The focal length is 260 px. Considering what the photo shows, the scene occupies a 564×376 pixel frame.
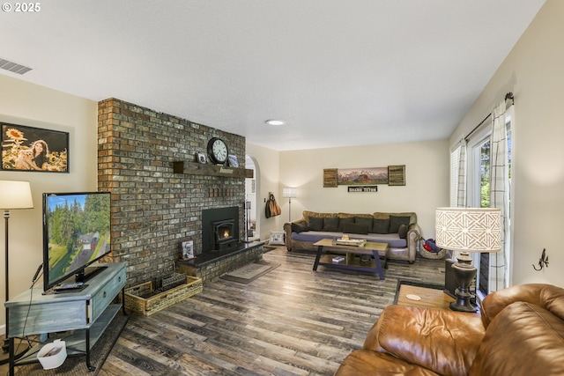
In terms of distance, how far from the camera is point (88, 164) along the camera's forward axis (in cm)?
308

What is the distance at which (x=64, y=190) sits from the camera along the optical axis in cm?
285

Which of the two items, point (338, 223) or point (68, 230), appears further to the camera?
point (338, 223)

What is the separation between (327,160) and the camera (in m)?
6.75

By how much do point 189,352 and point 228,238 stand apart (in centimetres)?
265

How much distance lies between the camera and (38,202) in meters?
2.64

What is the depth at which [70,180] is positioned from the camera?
114 inches

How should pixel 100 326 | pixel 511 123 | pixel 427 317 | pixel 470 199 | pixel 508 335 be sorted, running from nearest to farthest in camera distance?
1. pixel 508 335
2. pixel 427 317
3. pixel 511 123
4. pixel 100 326
5. pixel 470 199

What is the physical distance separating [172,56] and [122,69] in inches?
22.4

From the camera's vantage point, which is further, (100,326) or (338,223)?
(338,223)

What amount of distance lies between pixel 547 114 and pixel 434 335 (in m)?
1.39

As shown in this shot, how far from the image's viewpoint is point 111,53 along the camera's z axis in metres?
2.03

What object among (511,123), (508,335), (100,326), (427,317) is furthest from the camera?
(100,326)

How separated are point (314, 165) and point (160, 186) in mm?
4178

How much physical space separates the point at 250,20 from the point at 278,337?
2.58 meters

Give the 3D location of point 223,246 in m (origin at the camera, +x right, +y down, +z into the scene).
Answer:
(-1.03, 1.02, 4.61)

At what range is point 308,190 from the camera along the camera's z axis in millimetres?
6996

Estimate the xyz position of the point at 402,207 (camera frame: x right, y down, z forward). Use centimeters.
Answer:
(274, 44, 599)

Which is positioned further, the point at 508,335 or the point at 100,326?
the point at 100,326

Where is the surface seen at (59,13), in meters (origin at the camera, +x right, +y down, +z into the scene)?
(-1.33, -1.05, 1.58)

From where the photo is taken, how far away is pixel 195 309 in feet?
10.0

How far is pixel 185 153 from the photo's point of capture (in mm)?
4008

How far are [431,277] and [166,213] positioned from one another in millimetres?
4151
